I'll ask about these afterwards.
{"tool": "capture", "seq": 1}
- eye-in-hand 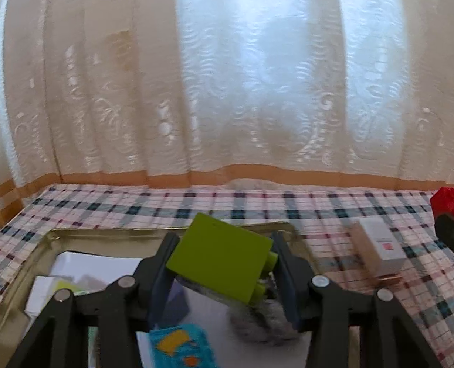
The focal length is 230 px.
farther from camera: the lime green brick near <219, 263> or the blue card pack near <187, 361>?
The blue card pack
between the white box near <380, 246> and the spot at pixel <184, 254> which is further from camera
The white box near <380, 246>
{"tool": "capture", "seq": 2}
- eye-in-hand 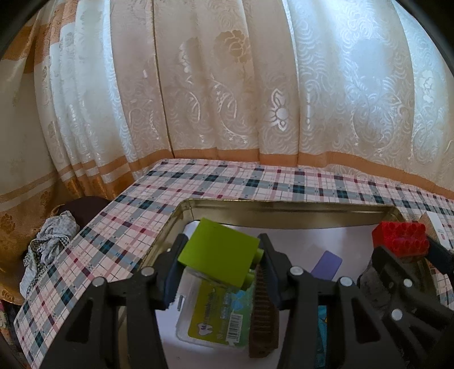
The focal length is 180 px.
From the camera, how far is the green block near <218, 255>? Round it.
4 in
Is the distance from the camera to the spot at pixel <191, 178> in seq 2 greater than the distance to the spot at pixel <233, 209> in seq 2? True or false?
True
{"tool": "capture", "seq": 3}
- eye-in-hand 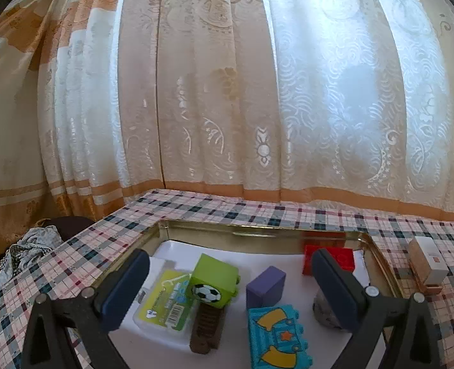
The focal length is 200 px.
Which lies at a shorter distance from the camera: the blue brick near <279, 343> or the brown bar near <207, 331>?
The blue brick
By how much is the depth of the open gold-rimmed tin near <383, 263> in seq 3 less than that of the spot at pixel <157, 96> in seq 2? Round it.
8 in
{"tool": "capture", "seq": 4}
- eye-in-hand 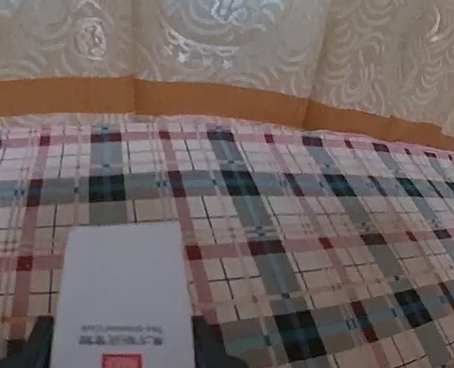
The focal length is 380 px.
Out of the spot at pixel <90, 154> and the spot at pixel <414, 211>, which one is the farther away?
The spot at pixel <414, 211>
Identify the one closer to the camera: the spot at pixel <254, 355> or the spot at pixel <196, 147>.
The spot at pixel <254, 355>
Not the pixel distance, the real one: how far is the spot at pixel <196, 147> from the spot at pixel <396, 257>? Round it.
6 in
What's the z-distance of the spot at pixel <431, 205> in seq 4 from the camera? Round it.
12 in
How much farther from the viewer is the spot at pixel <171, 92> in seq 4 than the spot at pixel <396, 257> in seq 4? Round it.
2 in
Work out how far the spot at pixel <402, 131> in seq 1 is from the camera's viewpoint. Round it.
13 in
